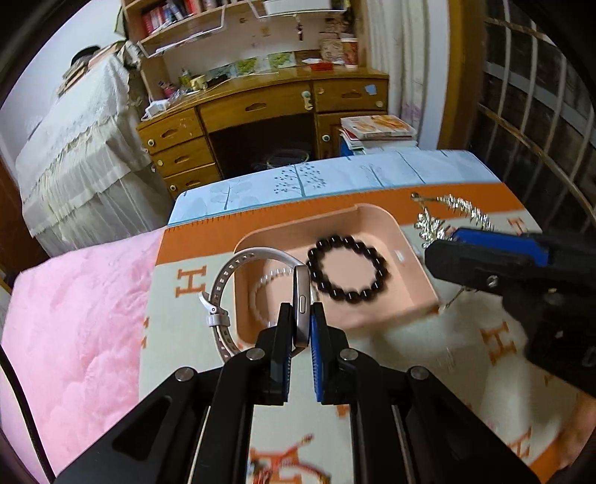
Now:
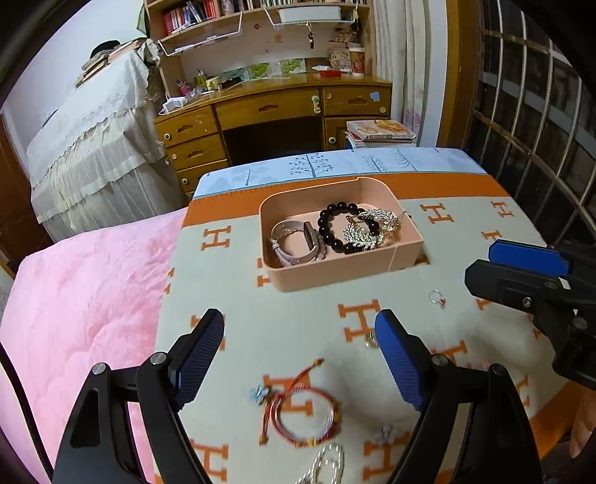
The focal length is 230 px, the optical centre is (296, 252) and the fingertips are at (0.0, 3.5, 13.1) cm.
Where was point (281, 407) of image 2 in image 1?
[269, 480]
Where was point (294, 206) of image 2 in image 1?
[278, 240]
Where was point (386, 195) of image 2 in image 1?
[390, 225]
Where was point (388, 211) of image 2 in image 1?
[393, 249]
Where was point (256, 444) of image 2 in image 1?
out of view
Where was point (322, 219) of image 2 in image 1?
[310, 261]
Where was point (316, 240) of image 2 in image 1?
[305, 290]
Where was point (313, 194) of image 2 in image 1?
[300, 227]
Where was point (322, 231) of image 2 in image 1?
[313, 276]
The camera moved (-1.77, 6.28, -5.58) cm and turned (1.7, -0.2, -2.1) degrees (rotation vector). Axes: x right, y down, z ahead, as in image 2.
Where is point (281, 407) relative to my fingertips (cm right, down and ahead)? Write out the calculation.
Same point in image 1: (269, 480)
Lens distortion: too large to triangulate
Estimated depth ~ 18.0 cm
Right of the camera ~ -1.4 cm
Down from the camera ~ 14.6 cm
Offset = (right, down, depth) - fingertips = (-1.4, 14.6, 18.0) - (0.0, 3.5, 13.1) = (-1.4, 11.1, 4.9) cm
Between the fingers? no
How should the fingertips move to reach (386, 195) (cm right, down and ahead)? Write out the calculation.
Same point in image 1: (390, 225)
Lens distortion: too large to triangulate
Estimated depth ~ 29.0 cm
Right of the camera ~ 12.3 cm
Down from the camera ~ -7.8 cm
Offset = (right, down, depth) - fingertips = (12.3, -7.8, 29.0) - (0.0, 3.5, 13.1) = (12.3, -11.3, 15.9) cm
Between the fingers? no
